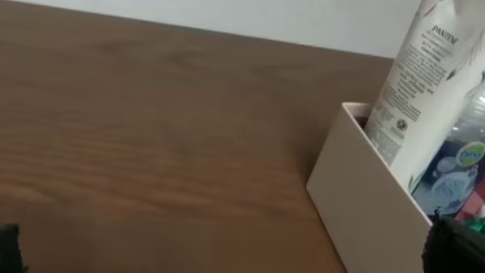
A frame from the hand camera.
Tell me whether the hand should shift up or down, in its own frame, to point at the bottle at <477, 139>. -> down
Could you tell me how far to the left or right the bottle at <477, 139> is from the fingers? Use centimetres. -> 19.5 centimetres right
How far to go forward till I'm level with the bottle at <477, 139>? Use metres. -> 0.195 metres
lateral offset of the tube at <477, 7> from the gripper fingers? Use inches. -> 6.0 inches right
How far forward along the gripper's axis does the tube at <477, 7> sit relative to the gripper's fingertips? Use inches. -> 6.7 inches
